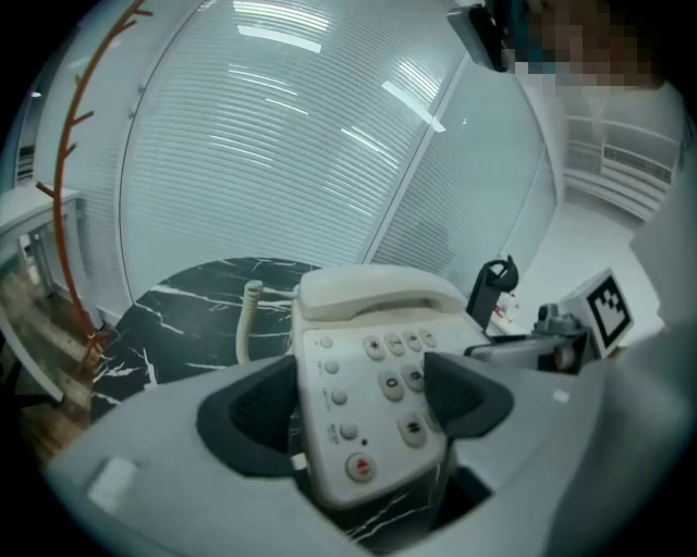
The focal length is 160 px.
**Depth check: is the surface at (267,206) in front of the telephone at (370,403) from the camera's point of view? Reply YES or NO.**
NO

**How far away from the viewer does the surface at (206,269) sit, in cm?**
36.3

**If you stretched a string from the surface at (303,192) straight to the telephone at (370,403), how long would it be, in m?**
0.580

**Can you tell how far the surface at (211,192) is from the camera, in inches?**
15.0

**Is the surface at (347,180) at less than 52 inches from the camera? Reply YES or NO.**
YES

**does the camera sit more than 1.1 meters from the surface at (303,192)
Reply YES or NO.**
NO

